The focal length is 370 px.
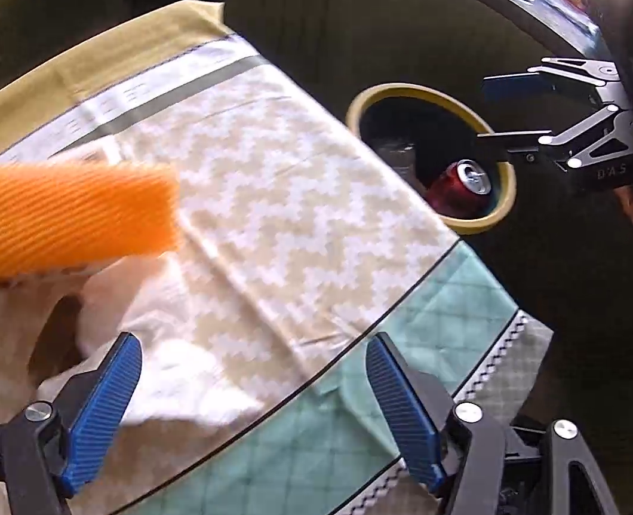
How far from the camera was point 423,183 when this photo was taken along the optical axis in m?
0.559

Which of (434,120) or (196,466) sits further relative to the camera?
(434,120)

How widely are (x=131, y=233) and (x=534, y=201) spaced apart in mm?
816

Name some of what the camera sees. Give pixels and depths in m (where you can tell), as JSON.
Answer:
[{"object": "red drink can", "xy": [464, 188], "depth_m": 0.435}, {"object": "orange ribbed foam net", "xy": [74, 222]}, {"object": "table", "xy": [304, 188], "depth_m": 0.296}]

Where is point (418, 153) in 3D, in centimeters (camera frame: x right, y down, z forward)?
(15.8, -15.4, 52.7)

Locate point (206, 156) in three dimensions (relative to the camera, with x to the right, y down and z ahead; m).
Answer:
(-0.091, -0.085, 0.292)

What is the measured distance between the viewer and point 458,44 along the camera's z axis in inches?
23.40

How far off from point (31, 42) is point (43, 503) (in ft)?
6.184

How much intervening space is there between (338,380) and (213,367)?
83 mm

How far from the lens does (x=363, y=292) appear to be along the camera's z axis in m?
0.267

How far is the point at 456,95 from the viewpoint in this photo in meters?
0.686

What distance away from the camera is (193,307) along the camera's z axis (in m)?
0.238

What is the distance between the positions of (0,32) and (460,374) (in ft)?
6.114

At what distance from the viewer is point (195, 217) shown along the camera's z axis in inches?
10.49

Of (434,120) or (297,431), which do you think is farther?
(434,120)

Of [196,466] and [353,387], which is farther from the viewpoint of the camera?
[353,387]

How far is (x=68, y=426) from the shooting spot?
6.6cm

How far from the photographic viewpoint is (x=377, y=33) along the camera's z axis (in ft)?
2.272
